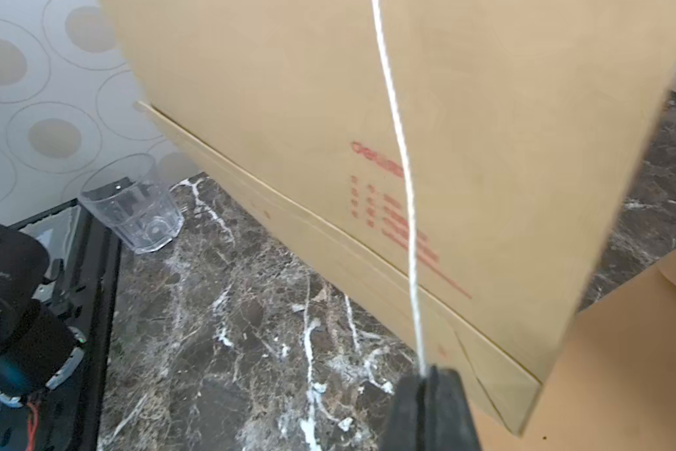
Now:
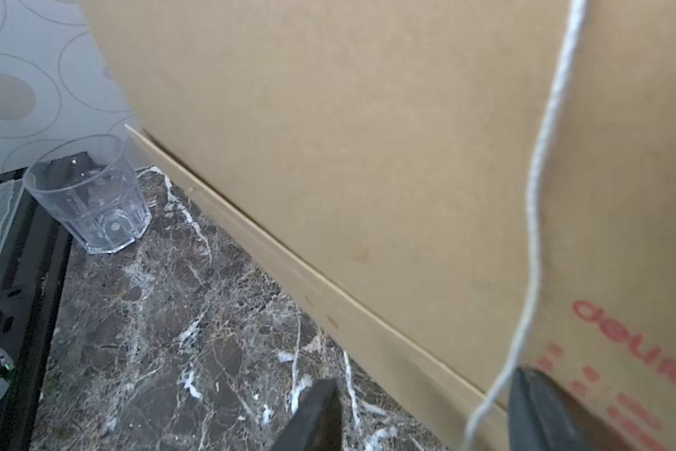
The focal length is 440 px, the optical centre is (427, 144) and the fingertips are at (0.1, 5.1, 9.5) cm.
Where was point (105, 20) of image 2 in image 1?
[123, 30]
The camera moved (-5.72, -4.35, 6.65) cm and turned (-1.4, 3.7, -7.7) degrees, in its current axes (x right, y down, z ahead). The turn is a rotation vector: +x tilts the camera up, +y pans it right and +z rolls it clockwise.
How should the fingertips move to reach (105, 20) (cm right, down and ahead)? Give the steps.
In image 1: (123, 30)
Lens distortion: small, but non-square pixels can throw off triangulation
Estimated depth ≈ 13.3 cm
Right of the camera ≈ -9.8 cm
Down from the camera ≈ -3.5 cm
From the fingertips = (right, down, depth) − fingertips = (-9.8, -3.5, 13.3) − (0.1, 5.1, 9.5) = (-9.9, -8.6, 3.8) cm
If I closed now, would that point be between the fingertips? no
